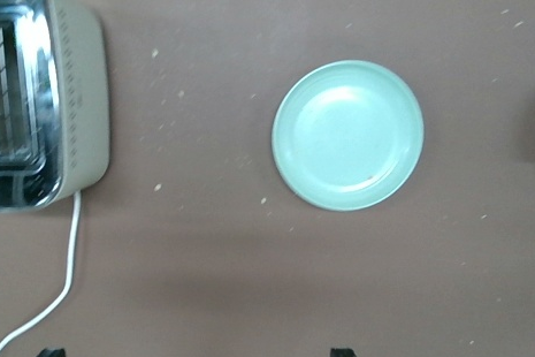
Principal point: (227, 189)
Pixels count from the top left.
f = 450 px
Query: What is the position of the toaster expressed in the camera frame? Axes: x right, y down, z forward. Answer in millimetres.
Result: -231, -140, 454
